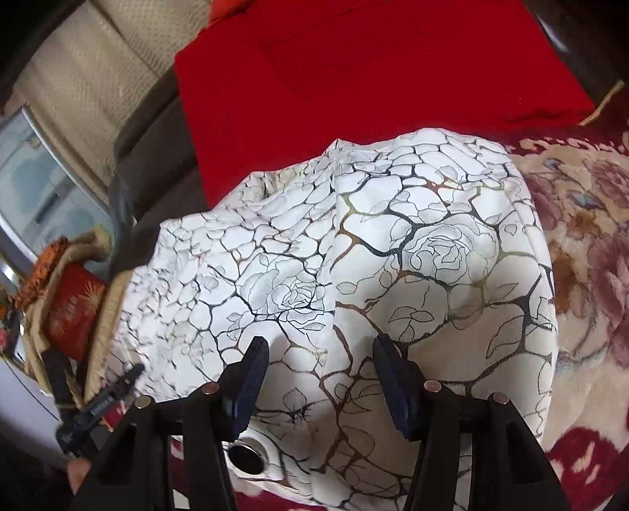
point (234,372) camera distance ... 8.9 cm
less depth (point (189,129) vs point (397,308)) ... point (397,308)
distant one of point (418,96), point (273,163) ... point (273,163)
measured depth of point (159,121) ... 45.9 cm
